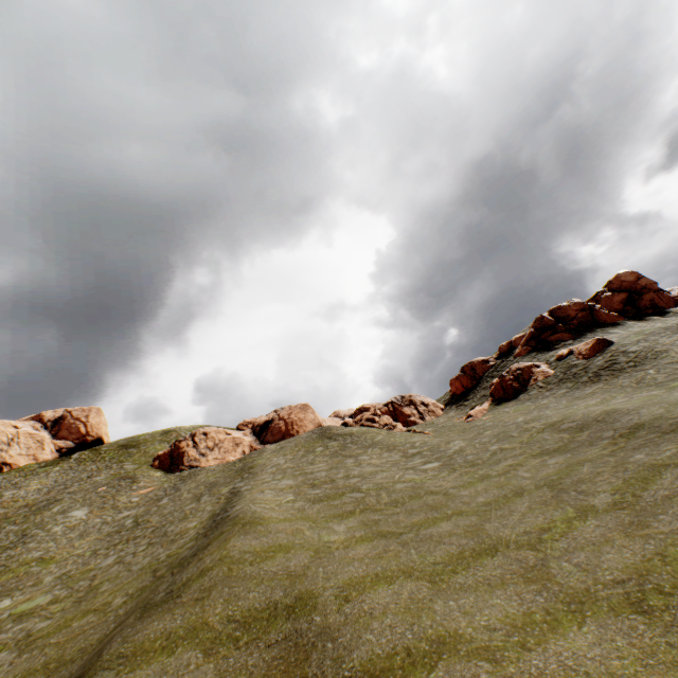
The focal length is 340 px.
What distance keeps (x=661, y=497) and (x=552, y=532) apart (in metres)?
3.09

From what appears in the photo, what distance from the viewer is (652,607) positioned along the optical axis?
21.0ft

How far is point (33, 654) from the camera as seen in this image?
41.3ft

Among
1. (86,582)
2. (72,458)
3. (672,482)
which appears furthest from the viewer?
(72,458)

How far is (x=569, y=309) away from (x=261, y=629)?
4476cm

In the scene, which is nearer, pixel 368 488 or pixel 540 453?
pixel 540 453

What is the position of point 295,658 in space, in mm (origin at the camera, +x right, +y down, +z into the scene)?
(-1014, 7365, 7816)

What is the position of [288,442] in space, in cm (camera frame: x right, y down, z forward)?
(-625, 1283, 4212)

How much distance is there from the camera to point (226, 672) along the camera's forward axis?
7.96m

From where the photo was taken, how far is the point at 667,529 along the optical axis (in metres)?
8.34

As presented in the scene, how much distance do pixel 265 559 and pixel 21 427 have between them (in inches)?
2953

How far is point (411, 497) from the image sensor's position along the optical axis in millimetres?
16281

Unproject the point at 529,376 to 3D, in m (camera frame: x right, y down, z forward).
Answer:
(19.51, 3.86, 34.78)

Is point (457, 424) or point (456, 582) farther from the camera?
point (457, 424)

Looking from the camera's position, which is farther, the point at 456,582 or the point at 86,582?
the point at 86,582

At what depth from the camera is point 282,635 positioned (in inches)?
342

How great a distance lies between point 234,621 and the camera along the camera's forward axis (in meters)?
9.48

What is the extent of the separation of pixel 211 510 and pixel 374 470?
37.7 ft

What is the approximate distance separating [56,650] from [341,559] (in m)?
11.0

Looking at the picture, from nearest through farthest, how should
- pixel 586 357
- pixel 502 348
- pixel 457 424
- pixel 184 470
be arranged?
pixel 586 357, pixel 457 424, pixel 184 470, pixel 502 348

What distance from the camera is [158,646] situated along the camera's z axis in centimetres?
923

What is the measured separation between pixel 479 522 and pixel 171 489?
33202 mm

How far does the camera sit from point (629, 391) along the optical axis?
829 inches
